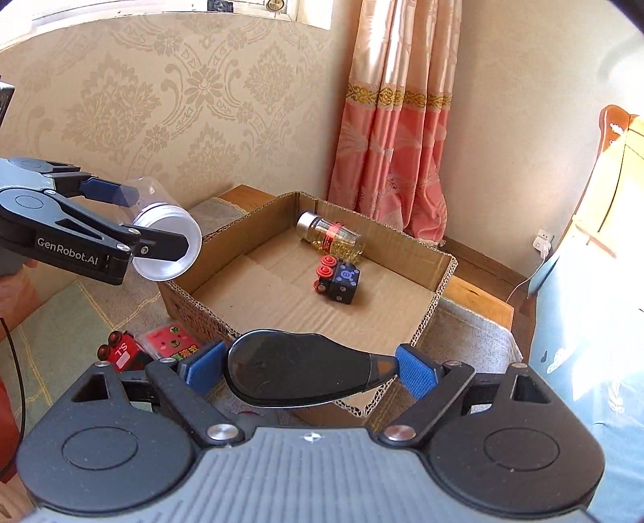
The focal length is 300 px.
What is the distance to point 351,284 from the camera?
341 millimetres

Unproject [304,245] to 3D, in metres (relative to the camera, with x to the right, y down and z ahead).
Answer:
(-0.009, -0.044, 0.435)

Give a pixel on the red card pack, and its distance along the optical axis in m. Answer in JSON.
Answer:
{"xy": [171, 344], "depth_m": 0.279}

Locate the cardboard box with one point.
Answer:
(423,320)

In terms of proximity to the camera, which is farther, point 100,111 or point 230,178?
point 230,178

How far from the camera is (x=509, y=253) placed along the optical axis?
124.1cm

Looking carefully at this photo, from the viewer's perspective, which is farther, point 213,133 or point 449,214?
point 449,214

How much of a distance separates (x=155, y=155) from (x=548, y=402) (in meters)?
0.527

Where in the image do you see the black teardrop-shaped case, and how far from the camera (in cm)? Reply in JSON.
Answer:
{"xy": [298, 374], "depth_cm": 11.8}

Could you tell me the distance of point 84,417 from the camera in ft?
0.159

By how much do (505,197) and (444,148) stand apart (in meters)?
0.360

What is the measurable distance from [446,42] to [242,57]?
28.71 inches

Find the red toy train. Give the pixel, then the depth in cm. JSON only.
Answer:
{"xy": [121, 354], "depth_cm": 25.2}

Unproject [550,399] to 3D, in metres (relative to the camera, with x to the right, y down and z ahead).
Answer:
(0.068, 0.035, 0.059)

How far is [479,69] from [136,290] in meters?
1.388

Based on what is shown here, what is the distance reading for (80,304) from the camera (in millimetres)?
327

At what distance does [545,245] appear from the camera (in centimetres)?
106.8

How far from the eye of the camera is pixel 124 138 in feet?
1.128

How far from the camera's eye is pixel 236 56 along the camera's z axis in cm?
42.9

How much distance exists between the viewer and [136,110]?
33.6 centimetres

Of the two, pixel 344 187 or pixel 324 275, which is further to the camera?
pixel 344 187

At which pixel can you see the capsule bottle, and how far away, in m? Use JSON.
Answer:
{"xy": [330, 238], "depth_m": 0.393}
